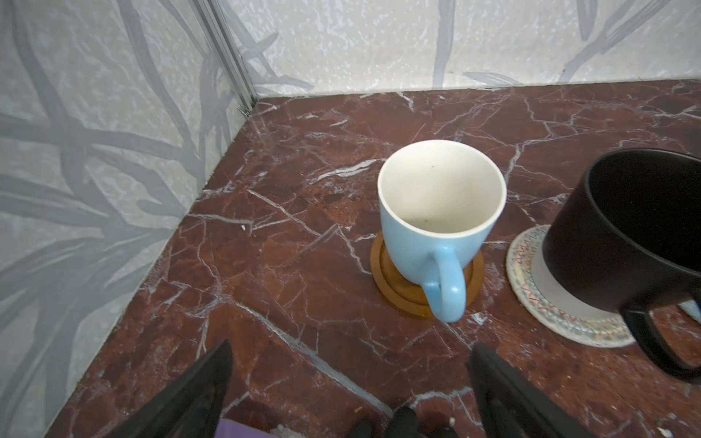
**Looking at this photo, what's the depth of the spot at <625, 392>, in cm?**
Looks like 18.0 cm.

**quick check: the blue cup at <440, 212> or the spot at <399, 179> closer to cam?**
The spot at <399, 179>, by the look of it.

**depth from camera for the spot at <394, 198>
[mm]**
Estimated at 206 mm.

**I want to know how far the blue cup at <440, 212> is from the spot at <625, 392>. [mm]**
The distance is about 179 mm.

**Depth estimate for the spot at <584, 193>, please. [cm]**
I'd say 15.4 cm.

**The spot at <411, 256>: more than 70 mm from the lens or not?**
yes

